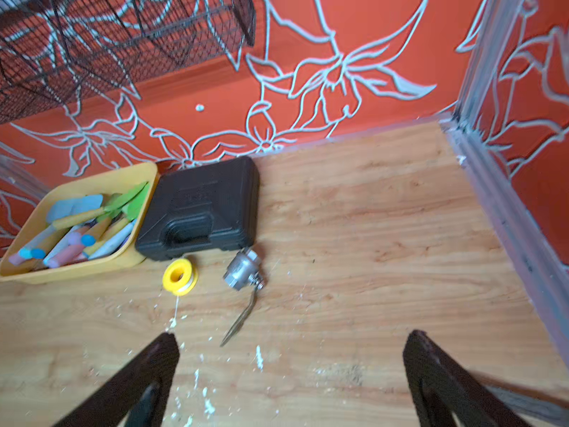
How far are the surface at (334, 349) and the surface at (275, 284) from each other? About 133 mm
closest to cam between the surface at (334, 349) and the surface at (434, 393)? The surface at (434, 393)
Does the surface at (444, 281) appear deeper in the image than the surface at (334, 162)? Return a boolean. False
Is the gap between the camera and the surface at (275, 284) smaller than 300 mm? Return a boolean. False
